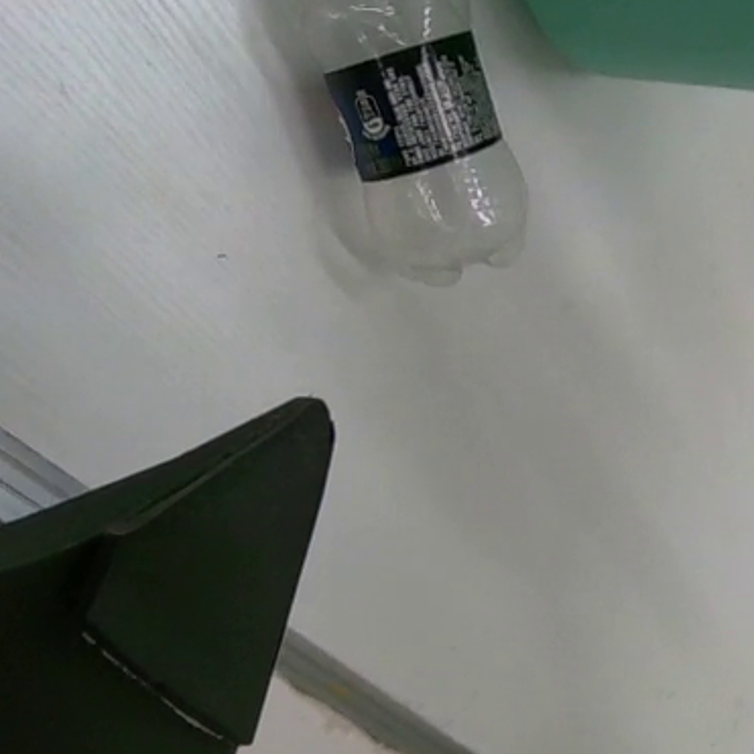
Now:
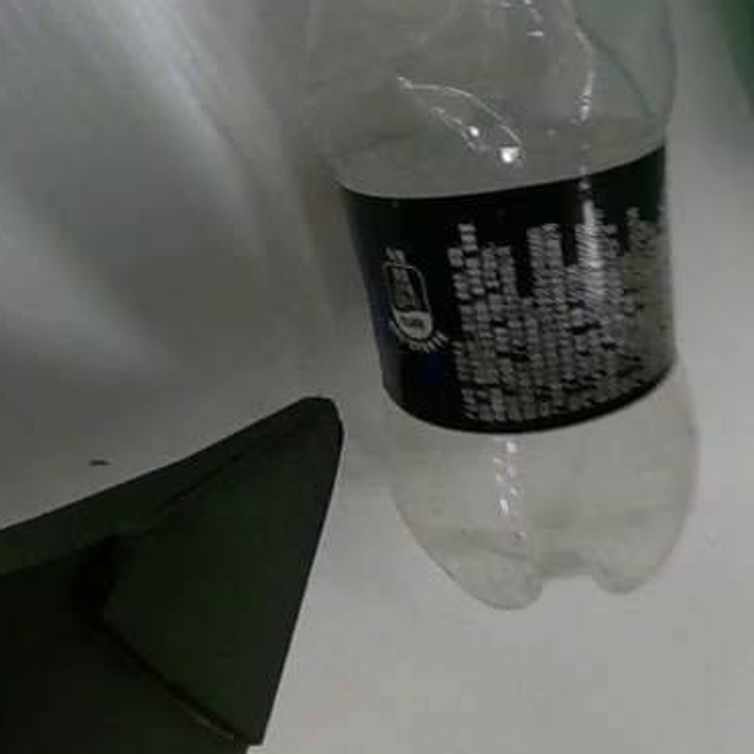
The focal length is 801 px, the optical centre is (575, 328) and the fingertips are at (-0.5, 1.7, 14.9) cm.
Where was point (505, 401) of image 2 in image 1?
[422, 152]
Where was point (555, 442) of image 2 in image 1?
[449, 171]
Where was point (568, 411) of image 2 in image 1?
[452, 152]
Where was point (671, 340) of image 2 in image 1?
[496, 123]
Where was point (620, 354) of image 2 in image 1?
[470, 123]
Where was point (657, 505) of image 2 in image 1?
[511, 215]
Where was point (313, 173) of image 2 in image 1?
[308, 87]
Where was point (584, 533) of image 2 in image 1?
[476, 232]
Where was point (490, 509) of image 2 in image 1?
[425, 220]
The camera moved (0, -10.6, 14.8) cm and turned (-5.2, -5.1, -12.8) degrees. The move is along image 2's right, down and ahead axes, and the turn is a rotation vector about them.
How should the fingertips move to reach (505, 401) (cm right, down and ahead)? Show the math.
In image 1: (422, 152)
Lens distortion: small
Corrected for the turn = (422, 152) rotated by (5.2, 5.1, 12.8) degrees = (543, 55)
Disparity in y = 55 - 401 = -346 px
Pixels from centre = 55 - 328 = -273 px
Depth = (focal length × move down - pixels from centre × move ahead) / disparity = (801 × (-10.6) - (-273) × 14.8) / (-346) = (-8490.6 - (-4040.4)) / (-346) = -4450.2 / (-346) = 12.9 cm
Right of the camera = (x - centre x) × depth / focal length = (505 - 575) × 12.9 / 801 = -1.1 cm
Down from the camera = (y - centre y) × depth / focal length = (401 - 328) × 12.9 / 801 = 1.2 cm
From the fingertips = (right, down, depth) - fingertips = (-1.1, 1.2, 12.9) - (-0.5, 1.7, 14.9) = (-0.6, -0.5, -2.0) cm
Would closing now pinch that exact spot? no
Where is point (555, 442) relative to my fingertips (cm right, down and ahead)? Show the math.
In image 1: (449, 171)
Lens distortion: small
Corrected for the turn = (449, 171) rotated by (5.2, 5.1, 12.8) degrees = (565, 79)
Disparity in y = 79 - 442 = -363 px
Pixels from centre = 79 - 328 = -249 px
Depth = (focal length × move down - pixels from centre × move ahead) / disparity = (801 × (-10.6) - (-249) × 14.8) / (-363) = (-8490.6 - (-3685.2)) / (-363) = -4805.4 / (-363) = 13.2 cm
Right of the camera = (x - centre x) × depth / focal length = (555 - 575) × 13.2 / 801 = -0.3 cm
Down from the camera = (y - centre y) × depth / focal length = (442 - 328) × 13.2 / 801 = 1.9 cm
From the fingertips = (right, down, depth) - fingertips = (-0.3, 1.9, 13.2) - (-0.5, 1.7, 14.9) = (0.2, 0.2, -1.7) cm
Would closing now pinch that exact spot? maybe
